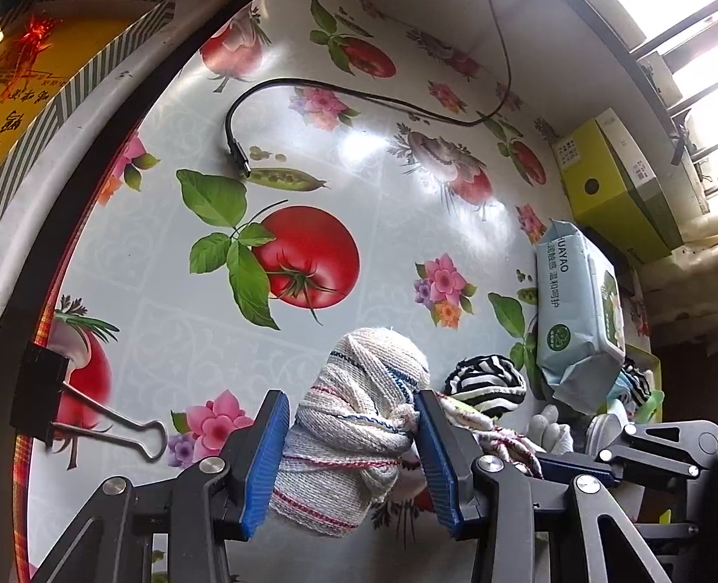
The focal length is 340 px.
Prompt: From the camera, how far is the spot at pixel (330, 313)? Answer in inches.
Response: 7.9

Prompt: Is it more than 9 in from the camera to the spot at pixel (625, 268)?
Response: yes

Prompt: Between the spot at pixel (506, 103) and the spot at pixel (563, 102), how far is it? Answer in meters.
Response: 0.111

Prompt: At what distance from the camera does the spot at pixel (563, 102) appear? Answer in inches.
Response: 16.4

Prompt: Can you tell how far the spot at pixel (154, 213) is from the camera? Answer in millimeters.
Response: 168

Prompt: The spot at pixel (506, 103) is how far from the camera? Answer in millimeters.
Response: 427

